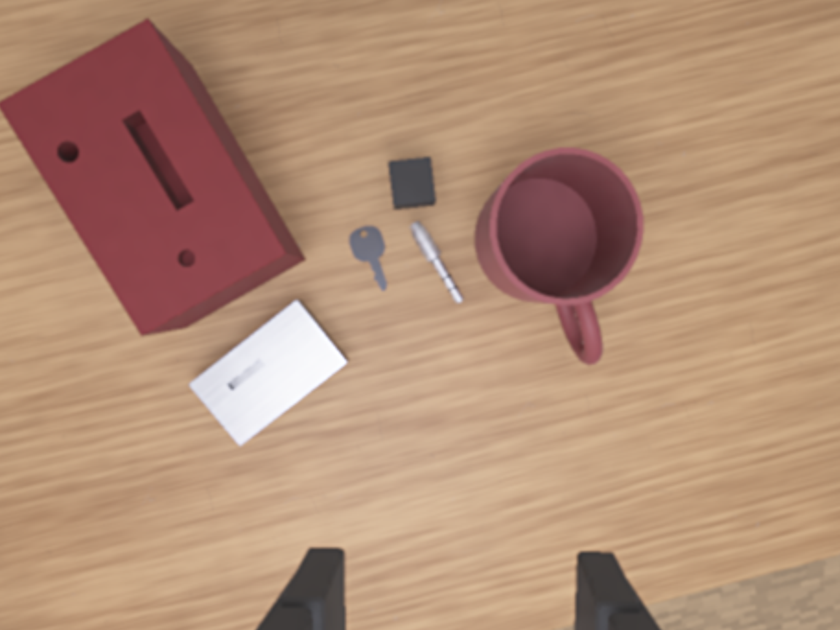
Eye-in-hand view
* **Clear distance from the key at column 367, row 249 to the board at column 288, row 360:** 0.040 meters
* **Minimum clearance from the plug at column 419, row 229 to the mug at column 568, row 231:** 0.017 meters
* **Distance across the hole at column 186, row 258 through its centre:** 0.009 meters
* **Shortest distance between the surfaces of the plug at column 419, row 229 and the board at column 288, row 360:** 0.071 meters
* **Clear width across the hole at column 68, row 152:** 0.010 meters
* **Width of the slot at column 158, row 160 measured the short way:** 0.010 meters
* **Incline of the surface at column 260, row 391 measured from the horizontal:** 0 deg
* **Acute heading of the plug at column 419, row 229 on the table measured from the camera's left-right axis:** 59 deg
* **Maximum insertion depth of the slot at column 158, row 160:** 0.018 meters
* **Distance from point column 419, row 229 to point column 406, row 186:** 0.027 meters
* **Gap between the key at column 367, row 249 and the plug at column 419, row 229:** 0.017 meters
